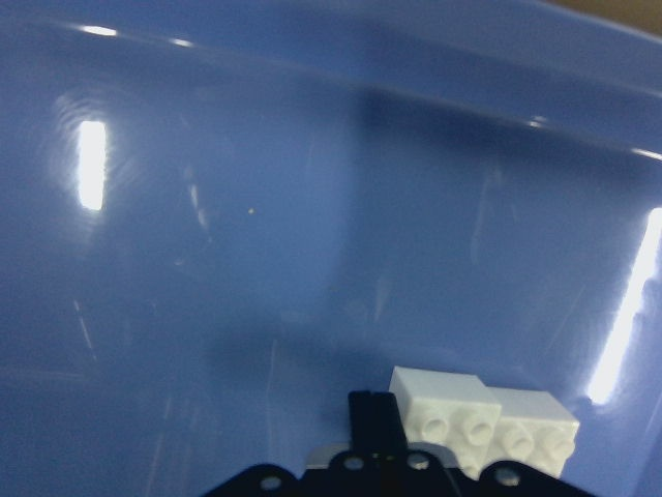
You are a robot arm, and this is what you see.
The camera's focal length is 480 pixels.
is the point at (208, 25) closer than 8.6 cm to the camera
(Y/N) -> N
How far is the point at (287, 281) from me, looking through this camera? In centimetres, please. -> 15.1
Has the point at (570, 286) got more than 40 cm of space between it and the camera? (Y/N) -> N
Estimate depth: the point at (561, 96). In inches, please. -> 5.7
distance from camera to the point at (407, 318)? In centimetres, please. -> 16.3
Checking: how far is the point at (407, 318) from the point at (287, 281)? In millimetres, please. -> 43
